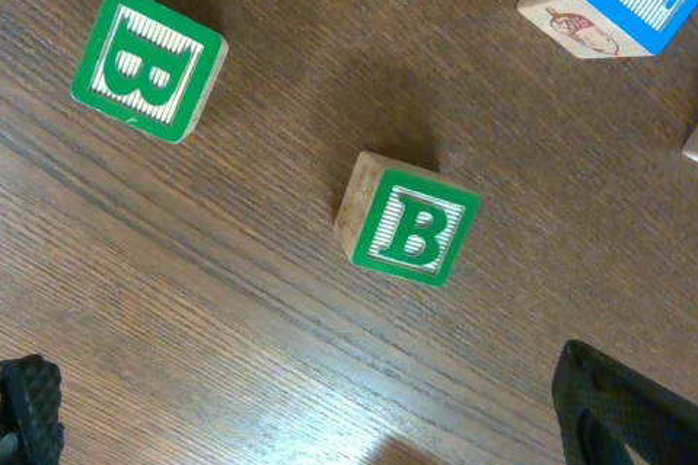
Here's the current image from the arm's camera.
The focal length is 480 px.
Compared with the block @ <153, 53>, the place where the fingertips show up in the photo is lower.
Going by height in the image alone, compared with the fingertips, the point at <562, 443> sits lower.
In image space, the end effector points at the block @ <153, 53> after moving up.
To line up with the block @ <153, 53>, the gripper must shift left.
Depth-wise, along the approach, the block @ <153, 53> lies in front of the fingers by 52 mm.
